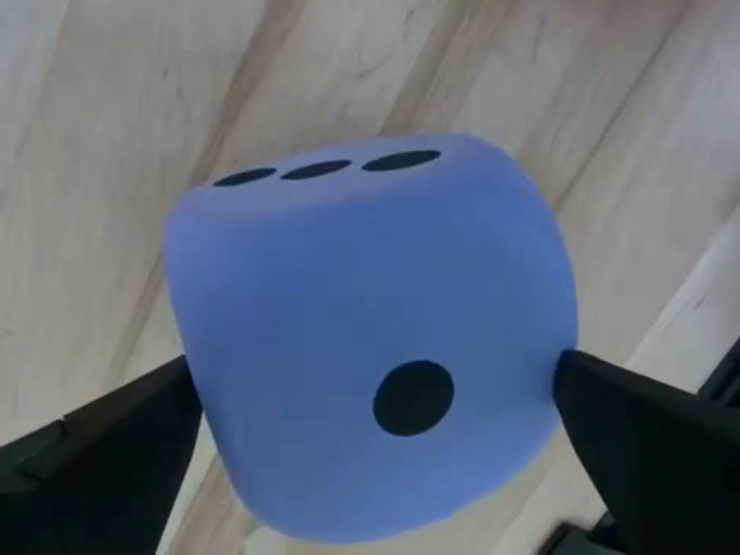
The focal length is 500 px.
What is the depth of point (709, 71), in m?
0.16
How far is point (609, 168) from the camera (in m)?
0.17
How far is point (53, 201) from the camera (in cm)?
14.9
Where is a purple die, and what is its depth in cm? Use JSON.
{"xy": [367, 332], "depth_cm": 9.0}
